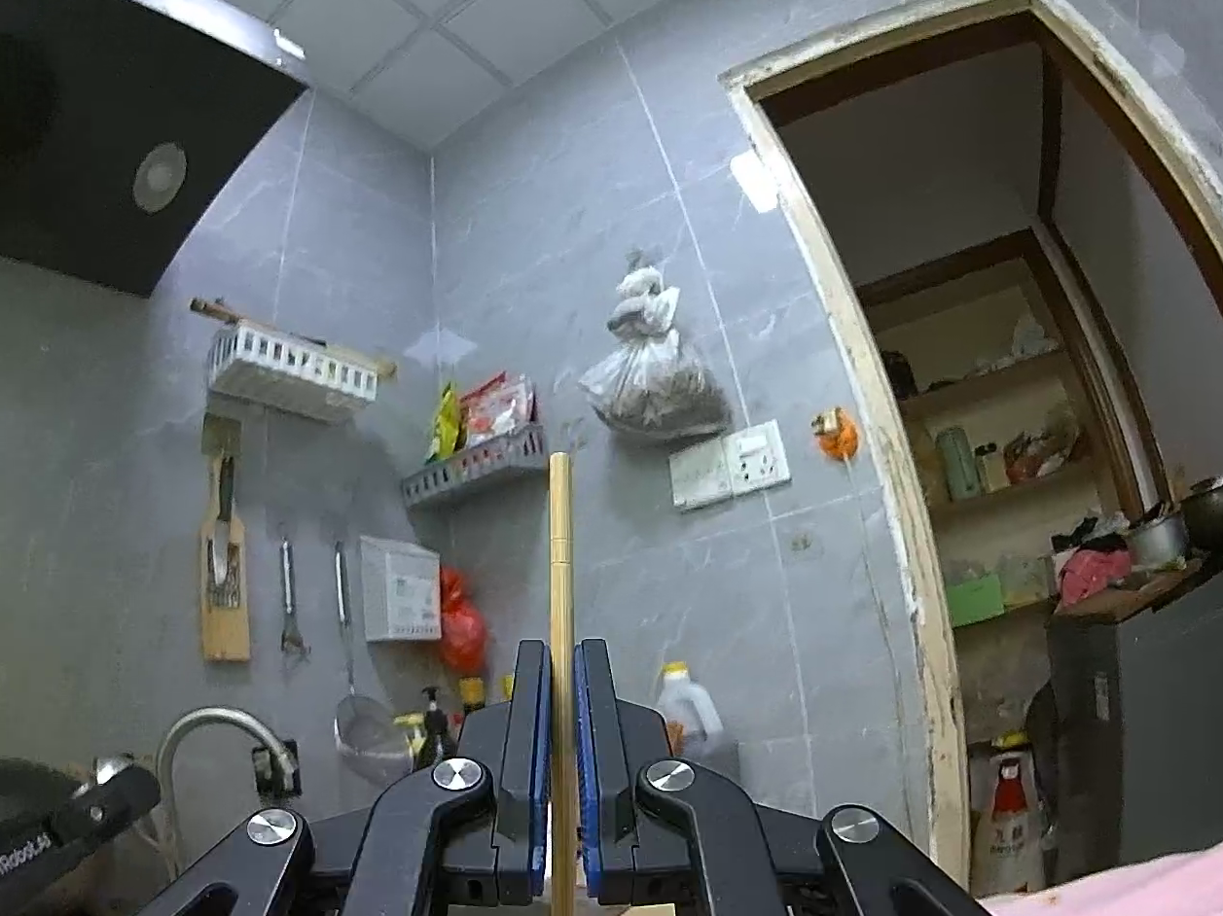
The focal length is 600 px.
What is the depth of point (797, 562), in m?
0.738
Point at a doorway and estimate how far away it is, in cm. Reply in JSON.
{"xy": [1009, 263], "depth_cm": 152.9}
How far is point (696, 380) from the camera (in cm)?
78.7
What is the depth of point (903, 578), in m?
0.654
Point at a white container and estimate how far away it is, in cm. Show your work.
Pixel: (399, 574)
Opposite edges: (398, 541), (401, 640)
Size in the image = sqrt((401 - 398)^2 + (640 - 541)^2) = 99 px
Real size ≈ 15.6 cm
Depth = focal length * real size / size in the image = 600 * 15.6 / 99 = 94.5 cm
